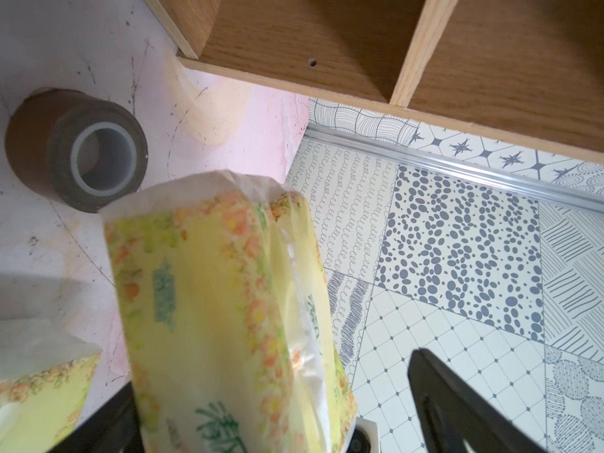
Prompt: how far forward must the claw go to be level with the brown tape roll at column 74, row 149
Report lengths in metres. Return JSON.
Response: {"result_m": 0.059}

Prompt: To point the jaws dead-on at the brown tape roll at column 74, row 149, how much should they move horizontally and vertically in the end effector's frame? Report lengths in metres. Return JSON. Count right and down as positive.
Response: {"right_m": -0.105, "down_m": -0.062}

